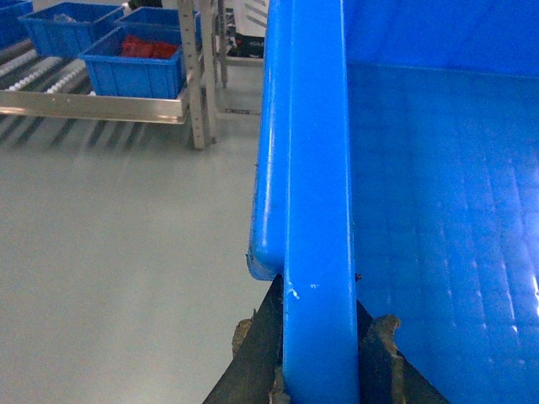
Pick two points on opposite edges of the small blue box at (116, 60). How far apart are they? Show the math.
Actual size: about 38.3 cm
Endpoints: (81, 58), (182, 64)
Size in the image = sqrt((182 - 81)^2 + (64 - 58)^2) = 101 px
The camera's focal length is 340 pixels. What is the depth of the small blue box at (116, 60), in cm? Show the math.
Distance = focal length * actual size / size in the image = 340 * 38.3 / 101 = 128.9 cm
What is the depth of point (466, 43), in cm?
27.5
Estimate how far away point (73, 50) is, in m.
1.73
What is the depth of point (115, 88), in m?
1.41
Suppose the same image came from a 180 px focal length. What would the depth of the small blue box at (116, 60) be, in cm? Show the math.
Distance = focal length * actual size / size in the image = 180 * 38.3 / 101 = 68.3 cm
